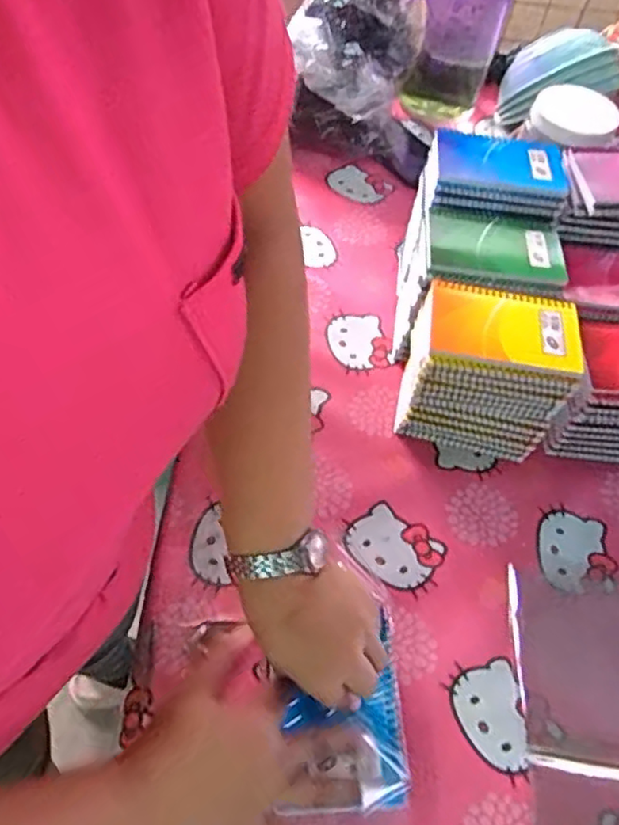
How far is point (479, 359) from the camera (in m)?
0.562
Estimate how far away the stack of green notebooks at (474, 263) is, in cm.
67.4
